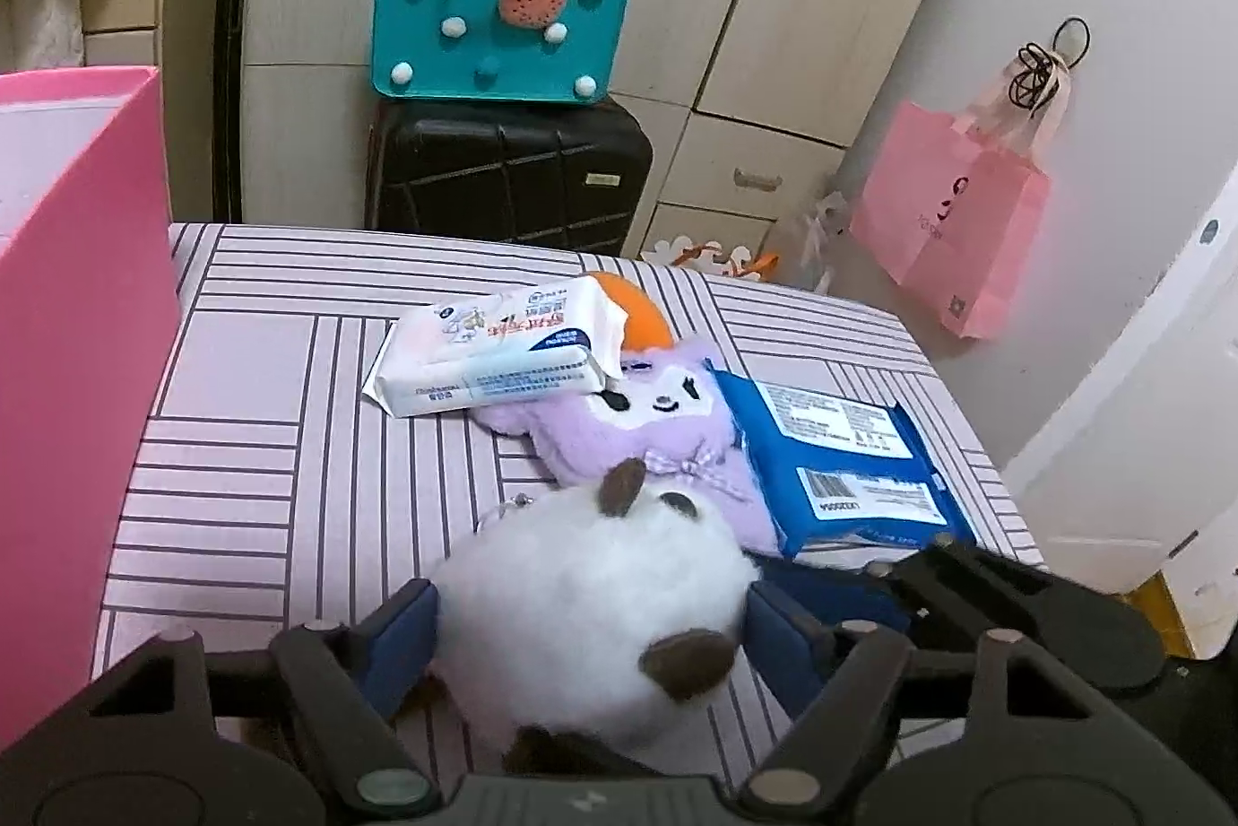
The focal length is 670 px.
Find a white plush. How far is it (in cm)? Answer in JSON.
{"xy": [596, 611], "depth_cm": 13.4}
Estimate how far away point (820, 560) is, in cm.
24.9
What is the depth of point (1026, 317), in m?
0.761
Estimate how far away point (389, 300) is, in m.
0.277
